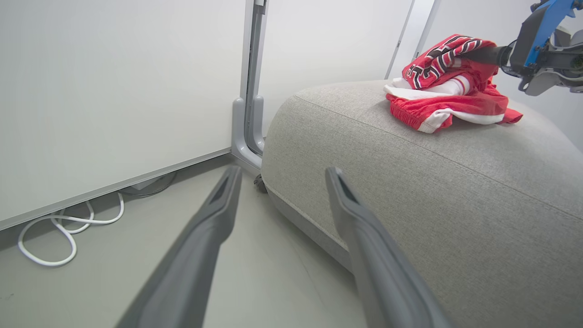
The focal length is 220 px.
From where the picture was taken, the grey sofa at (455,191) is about 10.5 inches away.
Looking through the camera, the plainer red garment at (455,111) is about 11.2 inches away.
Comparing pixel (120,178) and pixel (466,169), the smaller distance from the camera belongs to pixel (466,169).
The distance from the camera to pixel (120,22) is 14.6 inches.
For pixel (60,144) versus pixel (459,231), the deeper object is pixel (60,144).
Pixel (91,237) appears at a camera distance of 18.1 inches.
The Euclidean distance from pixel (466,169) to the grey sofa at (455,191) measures 1.2 inches.
